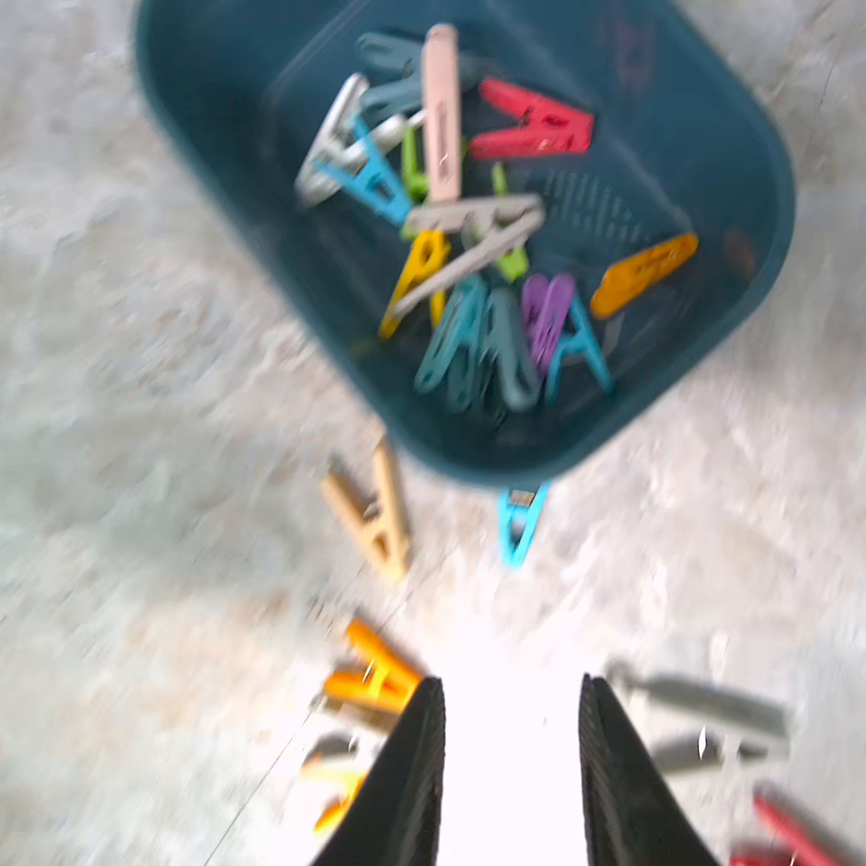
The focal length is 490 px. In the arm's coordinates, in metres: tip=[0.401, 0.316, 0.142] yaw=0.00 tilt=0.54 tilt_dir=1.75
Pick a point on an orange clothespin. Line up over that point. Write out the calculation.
Orange clothespin: at (645, 268)
Going straight down, the gripper lands at: (528, 564)
Offset right in the picture ≈ 0.052 m
Offset up in the picture ≈ 0.123 m
Picture right, in the arm's axes = (cos(yaw), sin(yaw)) = (cos(0.00), sin(0.00)) = (1.000, 0.000)
Picture up, in the arm's axes = (-sin(yaw), cos(yaw)) = (0.000, 1.000)
Move = offset right · picture right + offset up · picture up = 0.052 · (1.000, 0.000) + 0.123 · (0.000, 1.000) = (0.052, 0.123) m
Goal = tip + move = (0.401, 0.316) + (0.052, 0.123) = (0.453, 0.439) m
Distance to move = √(0.052² + 0.123²) = 0.134 m
Lined up before the move (within 0.02 m)? 0.134 ≥ 0.02, so no
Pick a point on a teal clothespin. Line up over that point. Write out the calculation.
Teal clothespin: at (578, 344)
Going straight down, the gripper lands at: (528, 564)
Offset right in the picture ≈ 0.023 m
Offset up in the picture ≈ 0.093 m
Picture right, in the arm's axes = (cos(yaw), sin(yaw)) = (cos(0.00), sin(0.00)) = (1.000, 0.000)
Picture up, in the arm's axes = (-sin(yaw), cos(yaw)) = (0.000, 1.000)
Move = offset right · picture right + offset up · picture up = 0.023 · (1.000, 0.000) + 0.093 · (0.000, 1.000) = (0.023, 0.093) m
Goal = tip + move = (0.401, 0.316) + (0.023, 0.093) = (0.424, 0.409) m
Distance to move = √(0.023² + 0.093²) = 0.096 m
Lined up before the move (within 0.02 m)? 0.096 ≥ 0.02, so no
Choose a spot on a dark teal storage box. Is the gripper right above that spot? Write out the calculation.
Dark teal storage box: at (246, 67)
Going straight down, the gripper lands at: (528, 564)
Offset right in the picture ≈ -0.137 m
Offset up in the picture ≈ 0.223 m
Picture right, in the arm's axes = (cos(yaw), sin(yaw)) = (cos(0.00), sin(0.00)) = (1.000, 0.000)
Picture up, in the arm's axes = (-sin(yaw), cos(yaw)) = (0.000, 1.000)
Move = offset right · picture right + offset up · picture up = -0.137 · (1.000, 0.000) + 0.223 · (0.000, 1.000) = (-0.137, 0.223) m
Goal = tip + move = (0.401, 0.316) + (-0.137, 0.223) = (0.264, 0.539) m
Distance to move = √((-0.137)² + 0.223²) = 0.262 m
Lined up (within 0.02 m)? 0.262 ≥ 0.02, so no
